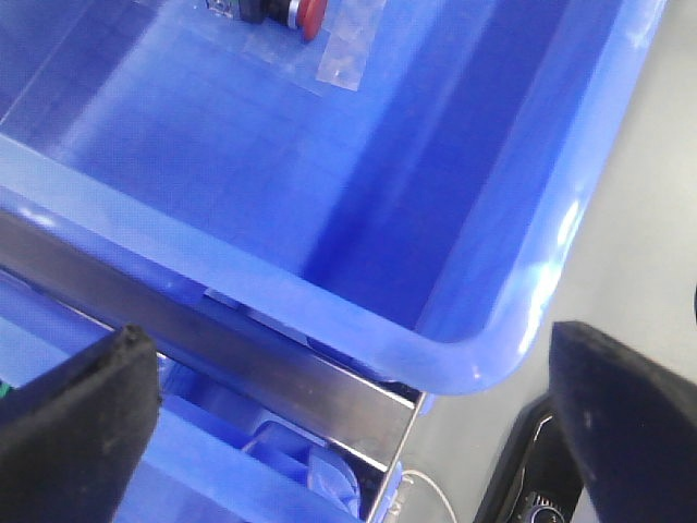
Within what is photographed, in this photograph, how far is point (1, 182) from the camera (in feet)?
0.583

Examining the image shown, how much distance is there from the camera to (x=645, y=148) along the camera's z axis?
1.085m

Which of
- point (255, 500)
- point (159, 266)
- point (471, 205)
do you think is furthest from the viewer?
point (471, 205)

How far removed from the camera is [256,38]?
0.386 m

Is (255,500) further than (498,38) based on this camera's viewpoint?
No

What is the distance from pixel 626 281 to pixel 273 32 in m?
0.942

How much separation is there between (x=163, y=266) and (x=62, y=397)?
0.093 meters

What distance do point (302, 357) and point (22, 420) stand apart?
236 mm

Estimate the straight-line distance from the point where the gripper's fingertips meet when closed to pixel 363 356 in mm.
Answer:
50

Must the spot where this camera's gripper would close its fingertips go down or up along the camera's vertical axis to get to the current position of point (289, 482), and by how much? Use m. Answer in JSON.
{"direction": "down", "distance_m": 0.037}

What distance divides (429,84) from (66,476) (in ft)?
1.135

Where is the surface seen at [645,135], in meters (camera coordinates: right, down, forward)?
(0.596, -0.210, 1.092)

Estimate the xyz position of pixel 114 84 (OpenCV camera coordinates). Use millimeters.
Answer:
(-160, -106, 370)

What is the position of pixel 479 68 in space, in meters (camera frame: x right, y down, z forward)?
(0.093, -0.122, 0.384)

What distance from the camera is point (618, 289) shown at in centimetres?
107.8

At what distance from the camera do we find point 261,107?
372 mm

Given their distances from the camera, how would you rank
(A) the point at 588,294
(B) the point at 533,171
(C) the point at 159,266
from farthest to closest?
(A) the point at 588,294
(B) the point at 533,171
(C) the point at 159,266

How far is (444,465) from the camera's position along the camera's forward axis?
99.7cm

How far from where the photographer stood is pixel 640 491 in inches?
3.36

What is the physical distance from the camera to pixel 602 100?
196 mm

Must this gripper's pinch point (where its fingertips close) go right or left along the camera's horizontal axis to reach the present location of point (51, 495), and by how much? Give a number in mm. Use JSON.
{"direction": "left", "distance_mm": 43}

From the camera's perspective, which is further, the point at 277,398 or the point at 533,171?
the point at 277,398

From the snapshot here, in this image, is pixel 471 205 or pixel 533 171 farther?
pixel 471 205

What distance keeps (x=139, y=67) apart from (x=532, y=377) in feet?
3.008

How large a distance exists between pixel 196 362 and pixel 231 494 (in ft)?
0.528

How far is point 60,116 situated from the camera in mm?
361

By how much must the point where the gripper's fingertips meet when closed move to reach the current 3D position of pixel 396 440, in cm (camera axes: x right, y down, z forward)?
(2.7, 7.7, 18.0)
